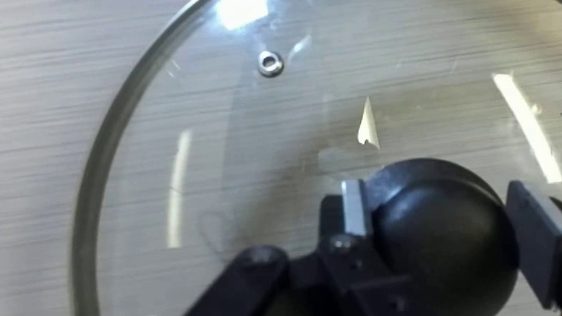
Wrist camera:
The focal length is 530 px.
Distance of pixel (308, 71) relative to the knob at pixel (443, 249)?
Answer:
About 139 mm
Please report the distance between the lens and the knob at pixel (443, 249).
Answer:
About 147 mm
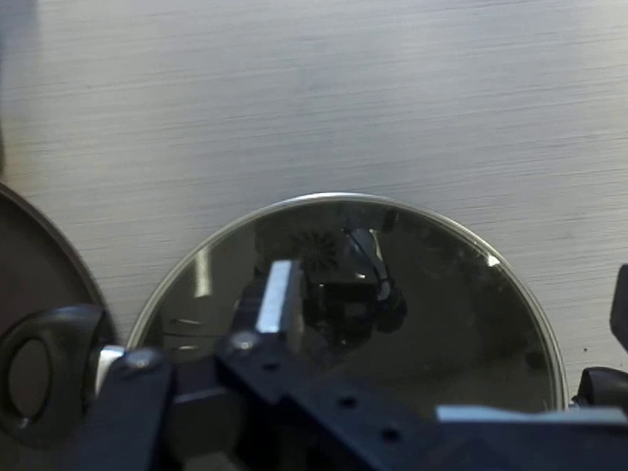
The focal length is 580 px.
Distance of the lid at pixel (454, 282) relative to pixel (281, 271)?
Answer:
About 206 mm
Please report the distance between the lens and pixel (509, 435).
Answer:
About 92 mm
